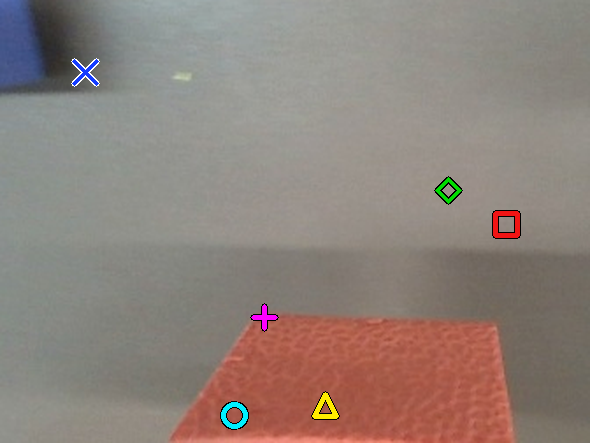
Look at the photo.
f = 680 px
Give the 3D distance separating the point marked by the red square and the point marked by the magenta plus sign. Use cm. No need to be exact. 10 cm.
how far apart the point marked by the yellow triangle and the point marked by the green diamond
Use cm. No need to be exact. 12 cm.
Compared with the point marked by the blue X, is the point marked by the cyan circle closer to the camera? Yes.
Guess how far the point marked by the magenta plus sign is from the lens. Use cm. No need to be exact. 17 cm.
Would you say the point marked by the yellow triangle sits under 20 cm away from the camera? Yes.
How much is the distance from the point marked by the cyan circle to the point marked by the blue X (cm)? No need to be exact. 16 cm.
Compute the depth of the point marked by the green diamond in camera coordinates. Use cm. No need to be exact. 23 cm.
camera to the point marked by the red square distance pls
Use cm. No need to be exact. 23 cm.
